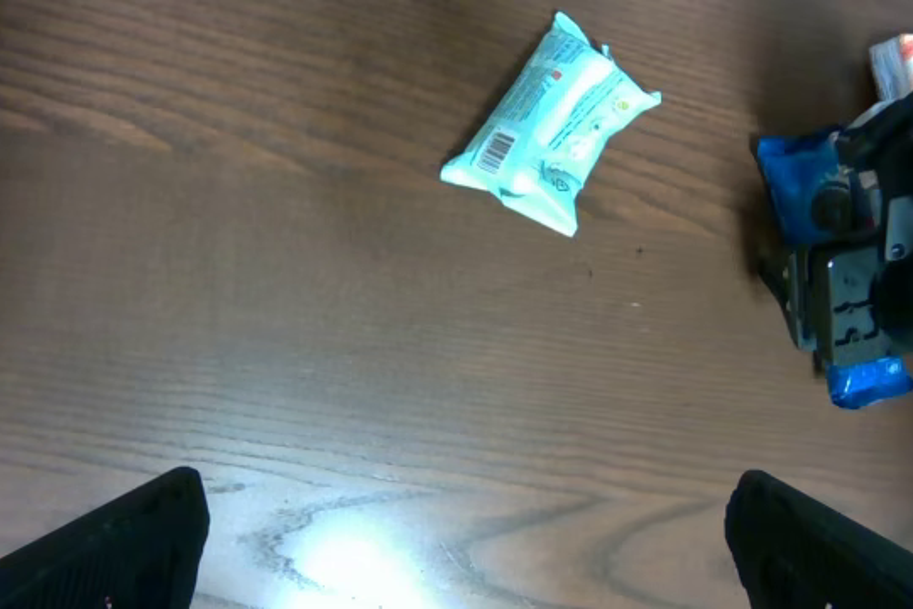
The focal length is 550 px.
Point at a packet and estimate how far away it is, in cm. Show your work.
Pixel: (570, 102)
Edge pixels: (505, 204), (611, 61)
Span in the image = sqrt((611 - 505)**2 + (204 - 61)**2) = 178 px
Actual span ~ 10.3 cm
Distance from the camera = focal length * actual span / span in the image = 550 * 10.3 / 178 = 31.8 cm
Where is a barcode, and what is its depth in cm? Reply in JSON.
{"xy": [502, 141], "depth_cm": 31.1}
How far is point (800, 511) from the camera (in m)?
0.077
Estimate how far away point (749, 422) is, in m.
0.379
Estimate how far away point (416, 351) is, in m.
0.331
